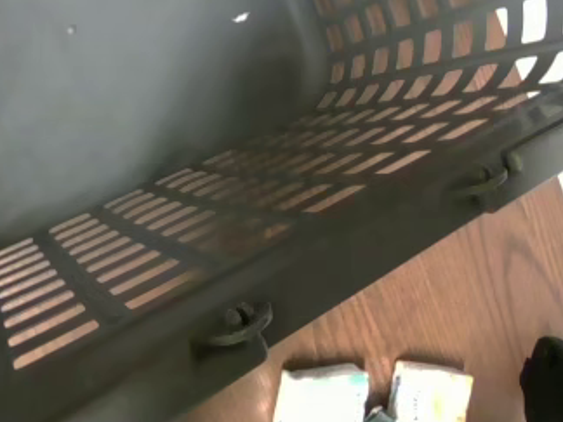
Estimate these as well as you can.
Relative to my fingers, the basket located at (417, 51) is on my right.
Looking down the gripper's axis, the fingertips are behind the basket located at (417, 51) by 29.8 cm.
